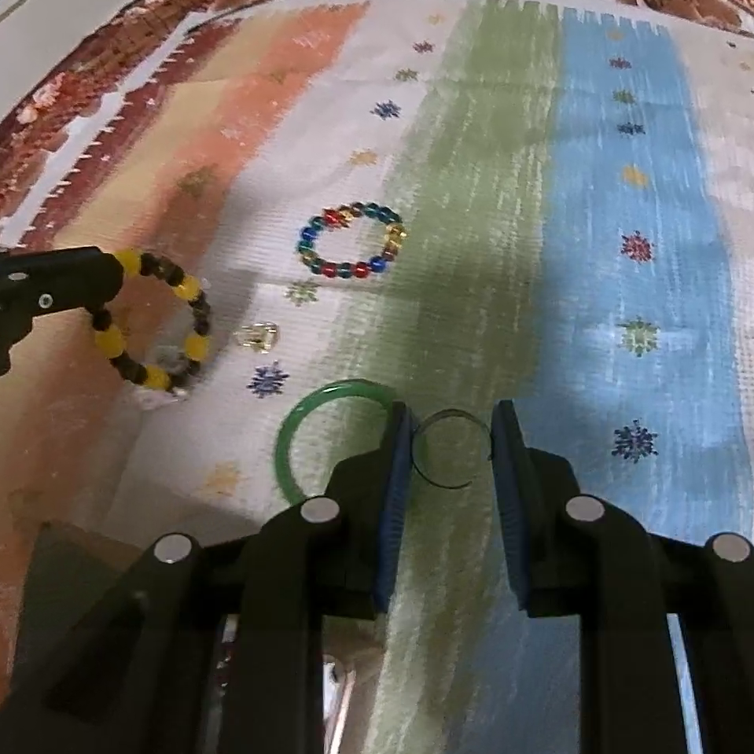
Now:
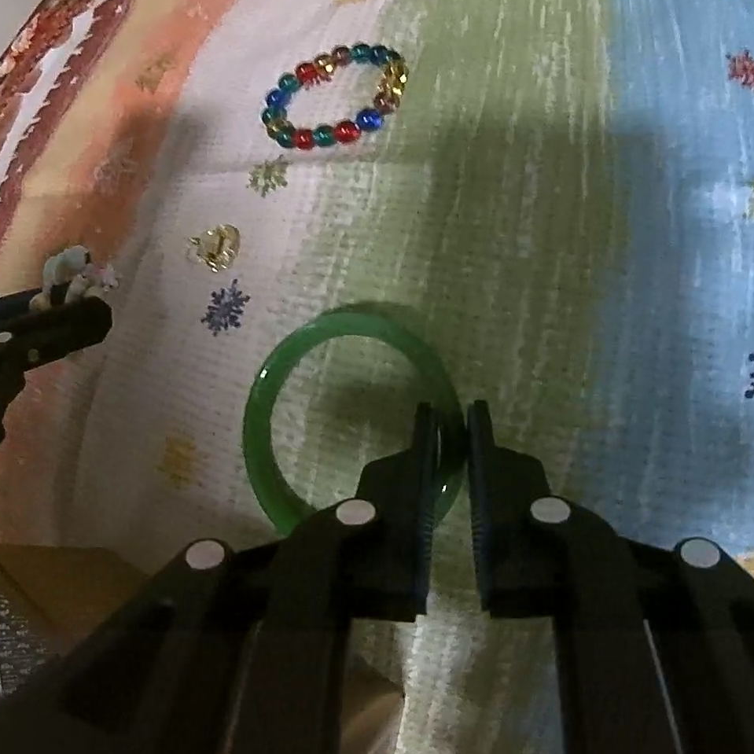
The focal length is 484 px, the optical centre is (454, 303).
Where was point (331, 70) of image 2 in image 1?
[349, 219]
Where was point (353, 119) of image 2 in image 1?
[366, 261]
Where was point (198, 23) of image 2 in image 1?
[234, 146]
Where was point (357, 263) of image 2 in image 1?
[367, 361]
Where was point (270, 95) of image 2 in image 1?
[304, 231]
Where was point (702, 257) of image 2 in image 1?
[586, 371]
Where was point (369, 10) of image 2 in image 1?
[378, 174]
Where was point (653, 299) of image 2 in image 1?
[553, 395]
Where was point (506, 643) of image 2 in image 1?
[458, 604]
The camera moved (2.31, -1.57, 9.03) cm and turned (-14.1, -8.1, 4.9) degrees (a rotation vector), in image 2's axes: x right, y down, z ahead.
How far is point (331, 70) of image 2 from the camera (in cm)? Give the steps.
Same point in image 1: (349, 219)
Lens distortion: too large to triangulate
Depth by eye ≈ 19.7 cm
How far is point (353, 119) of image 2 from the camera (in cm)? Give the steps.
Same point in image 1: (366, 261)
Lens distortion: too large to triangulate
Depth by eye ≈ 18.4 cm
